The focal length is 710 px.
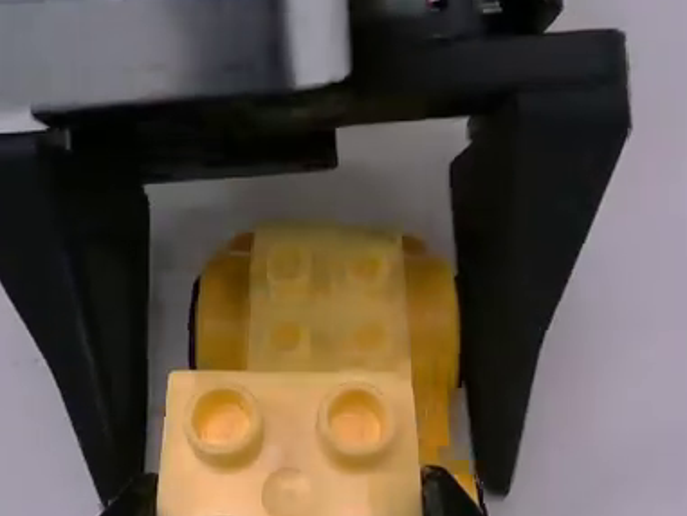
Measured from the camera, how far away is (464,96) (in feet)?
0.400

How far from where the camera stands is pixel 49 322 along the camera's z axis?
128mm

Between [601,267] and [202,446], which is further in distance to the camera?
[601,267]

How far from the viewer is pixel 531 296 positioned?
13.1cm

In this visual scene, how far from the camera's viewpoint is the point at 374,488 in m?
0.085

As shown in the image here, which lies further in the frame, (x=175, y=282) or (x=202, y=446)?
(x=175, y=282)

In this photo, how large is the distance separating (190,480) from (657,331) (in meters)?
0.139

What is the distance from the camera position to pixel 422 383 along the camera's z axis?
0.139 m

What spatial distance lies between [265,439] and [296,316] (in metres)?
0.052

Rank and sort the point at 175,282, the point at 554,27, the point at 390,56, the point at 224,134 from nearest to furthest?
the point at 390,56 → the point at 224,134 → the point at 175,282 → the point at 554,27

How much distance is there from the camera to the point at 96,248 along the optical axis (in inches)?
5.31

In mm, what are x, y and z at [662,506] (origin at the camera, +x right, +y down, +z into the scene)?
(69, 54, 160)

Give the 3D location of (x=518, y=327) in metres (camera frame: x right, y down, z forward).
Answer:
(0.032, 0.013, 0.133)

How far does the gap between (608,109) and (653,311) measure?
0.277 feet

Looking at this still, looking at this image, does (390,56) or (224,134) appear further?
(224,134)

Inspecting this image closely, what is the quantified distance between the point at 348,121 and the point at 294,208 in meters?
0.066

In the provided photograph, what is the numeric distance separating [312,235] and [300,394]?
0.061 meters

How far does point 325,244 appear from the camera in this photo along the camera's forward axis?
0.480 ft

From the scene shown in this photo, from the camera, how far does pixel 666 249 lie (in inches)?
7.76

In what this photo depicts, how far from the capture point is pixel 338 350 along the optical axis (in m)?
0.135

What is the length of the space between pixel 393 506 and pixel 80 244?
7.5 cm

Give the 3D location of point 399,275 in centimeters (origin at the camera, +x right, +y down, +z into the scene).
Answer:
(1.1, 0.3, 14.2)

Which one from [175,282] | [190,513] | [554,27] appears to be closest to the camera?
[190,513]
